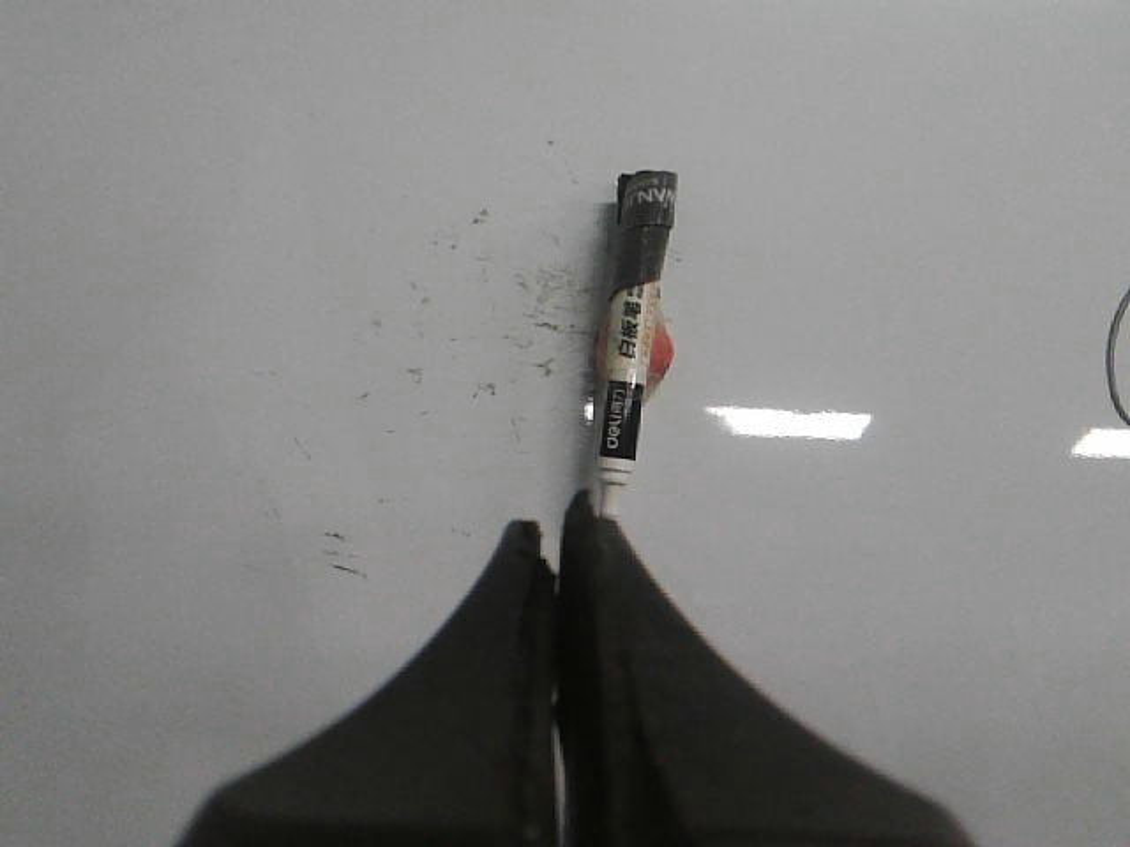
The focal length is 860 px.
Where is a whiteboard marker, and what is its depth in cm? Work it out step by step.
Location: (645, 194)
Opposite edges: (603, 340), (653, 345)
Apparent size = sqrt((653 - 603)^2 + (345 - 340)^2) = 50 px
True size: about 1.8 cm
Depth = focal length * true size / apparent size = 860 * 1.8 / 50 = 31.0 cm
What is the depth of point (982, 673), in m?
0.335
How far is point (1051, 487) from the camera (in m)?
0.343
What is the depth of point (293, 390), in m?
0.334
